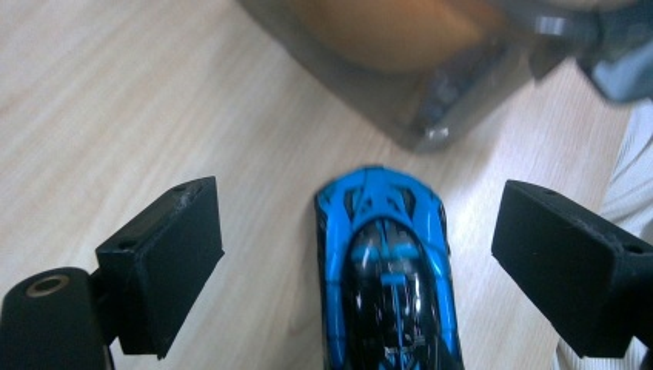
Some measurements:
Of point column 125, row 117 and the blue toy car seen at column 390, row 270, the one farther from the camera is point column 125, row 117.
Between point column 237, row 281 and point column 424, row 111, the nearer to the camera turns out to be point column 237, row 281.
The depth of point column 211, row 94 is 216 millimetres.
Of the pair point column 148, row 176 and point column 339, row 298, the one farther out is point column 148, row 176.
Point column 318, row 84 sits 221 millimetres from the camera.
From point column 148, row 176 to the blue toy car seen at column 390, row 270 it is 150 millimetres.
